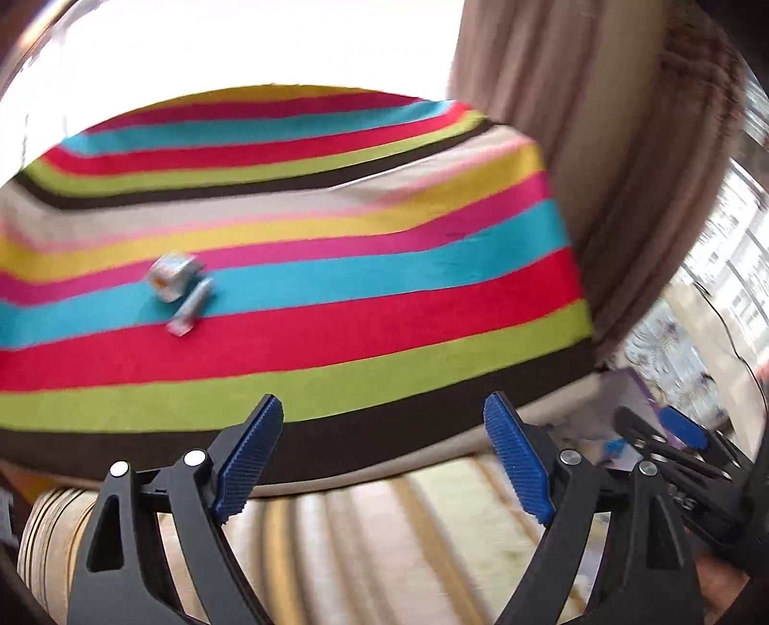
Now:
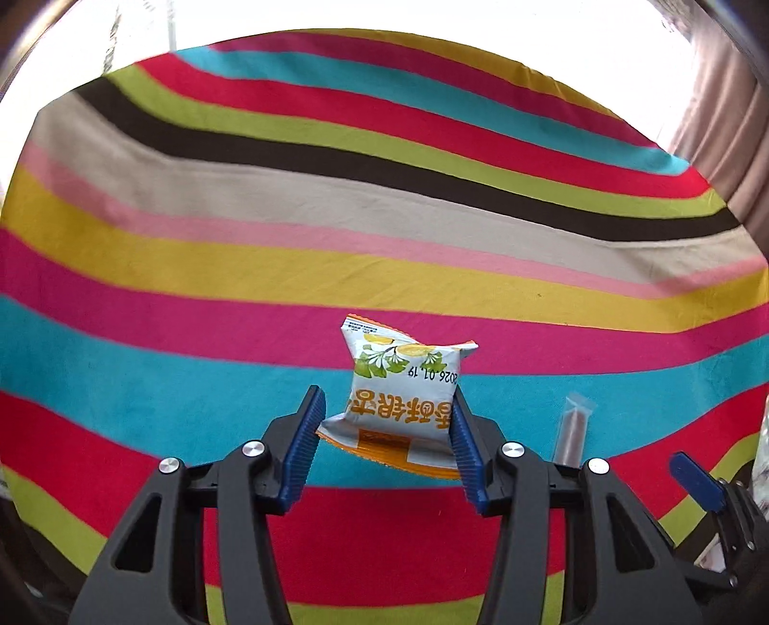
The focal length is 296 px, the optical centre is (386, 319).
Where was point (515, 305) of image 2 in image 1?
[202, 242]
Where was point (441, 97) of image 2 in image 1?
[214, 132]
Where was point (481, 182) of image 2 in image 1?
[225, 181]
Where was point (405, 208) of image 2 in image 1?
[165, 211]
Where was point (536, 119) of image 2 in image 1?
[289, 120]
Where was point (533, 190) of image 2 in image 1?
[268, 173]
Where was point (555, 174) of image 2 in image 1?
[294, 156]
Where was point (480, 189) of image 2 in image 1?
[221, 186]
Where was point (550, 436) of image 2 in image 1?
[191, 299]
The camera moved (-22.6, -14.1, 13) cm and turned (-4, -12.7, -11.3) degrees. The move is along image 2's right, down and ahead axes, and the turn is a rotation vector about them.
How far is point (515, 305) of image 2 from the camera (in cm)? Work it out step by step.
Same point in image 1: (202, 242)
Lens distortion: too large to triangulate
Depth ≈ 20.6 cm
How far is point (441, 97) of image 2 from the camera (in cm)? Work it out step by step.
Same point in image 1: (214, 132)
Lens distortion: too large to triangulate
Depth ≈ 30.3 cm
